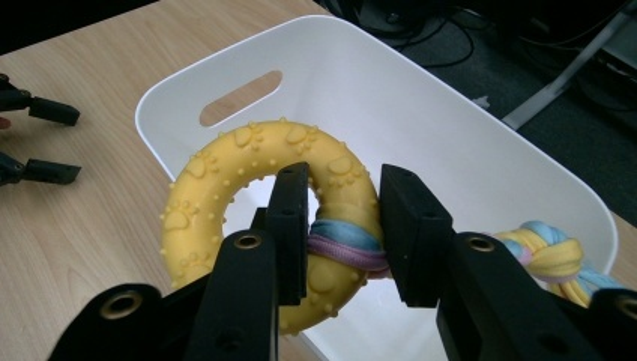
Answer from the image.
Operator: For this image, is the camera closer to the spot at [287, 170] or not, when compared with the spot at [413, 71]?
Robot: Yes
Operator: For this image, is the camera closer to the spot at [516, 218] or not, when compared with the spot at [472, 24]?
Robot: Yes
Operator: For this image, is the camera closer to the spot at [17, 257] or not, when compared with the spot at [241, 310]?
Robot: No
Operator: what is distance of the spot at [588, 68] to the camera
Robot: 60.0 inches
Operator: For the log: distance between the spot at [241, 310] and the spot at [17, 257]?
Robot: 13.7 inches
